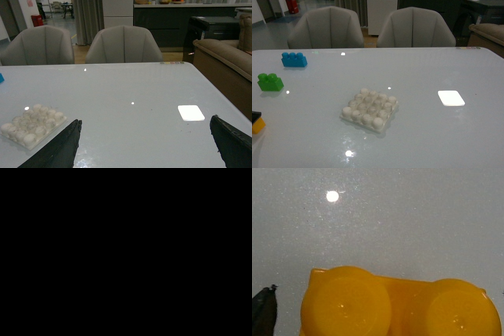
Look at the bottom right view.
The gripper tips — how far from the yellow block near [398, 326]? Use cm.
1.4 centimetres
